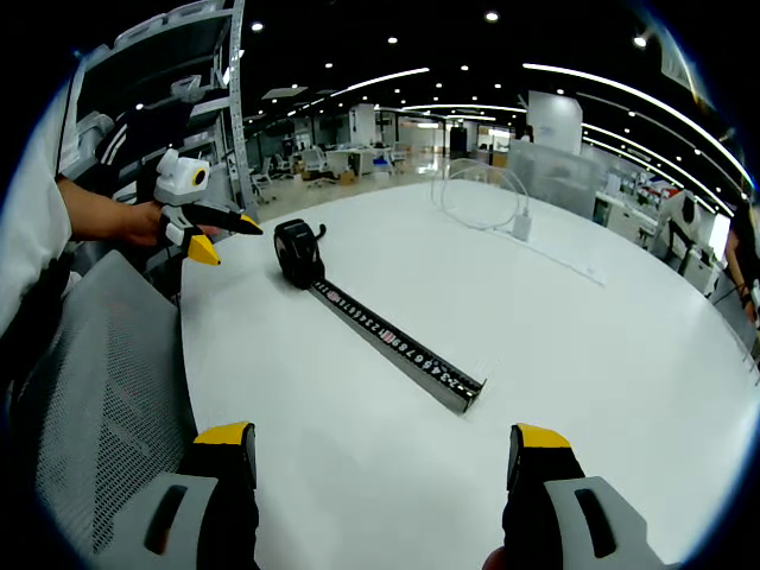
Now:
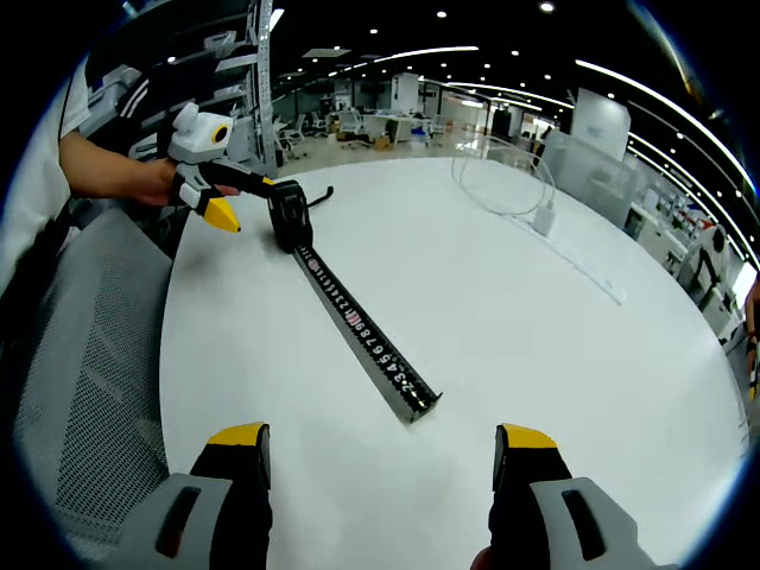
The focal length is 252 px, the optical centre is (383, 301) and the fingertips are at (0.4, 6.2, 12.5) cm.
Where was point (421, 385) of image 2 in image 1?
[465, 379]
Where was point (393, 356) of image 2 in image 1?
[434, 361]
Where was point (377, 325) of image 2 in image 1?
[412, 338]
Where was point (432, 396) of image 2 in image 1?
[477, 385]
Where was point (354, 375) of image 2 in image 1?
[396, 382]
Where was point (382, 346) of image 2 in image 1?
[422, 354]
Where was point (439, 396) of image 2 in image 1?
[484, 383]
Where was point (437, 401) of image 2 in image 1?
[482, 388]
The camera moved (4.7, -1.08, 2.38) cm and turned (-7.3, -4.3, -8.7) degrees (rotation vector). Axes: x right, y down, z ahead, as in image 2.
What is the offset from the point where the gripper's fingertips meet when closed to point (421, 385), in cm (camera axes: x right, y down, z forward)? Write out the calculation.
Same point in image 1: (465, 379)
Lens distortion: too large to triangulate
Estimated depth ≈ 17.5 cm
Right of the camera ≈ 2.7 cm
Down from the camera ≈ 6.1 cm
From the fingertips = (right, down, depth) - fingertips = (2.7, 6.1, 17.5) - (0.4, 6.2, 12.5) = (2.3, -0.1, 5.0) cm
Would the fingertips close on that exact spot? no
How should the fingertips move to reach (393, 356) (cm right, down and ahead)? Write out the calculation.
Same point in image 1: (434, 361)
Lens distortion: small
Corrected for the turn = (434, 361) rotated by (7.3, 4.3, 8.7) degrees = (445, 337)
Parallax in x = 445 - 393 = 52 px
Pixels from centre = 445 - 383 = 62 px
Depth = (focal length · move right - pixels from centre · move ahead) / parallax = (252 · 4.7 - 62 · 2.38) / 52 = (1184.4 - 147.56) / 52 = 1036.84 / 52 = 19.9 cm
Right of the camera = (x - centre x) · depth / focal length = (393 - 383) · 19.9 / 252 = 0.8 cm
Down from the camera = (y - centre y) · depth / focal length = (356 - 301) · 19.9 / 252 = 4.3 cm
From the fingertips = (right, down, depth) - fingertips = (0.8, 4.3, 19.9) - (0.4, 6.2, 12.5) = (0.4, -1.9, 7.4) cm
Would the fingertips close on that exact spot? no
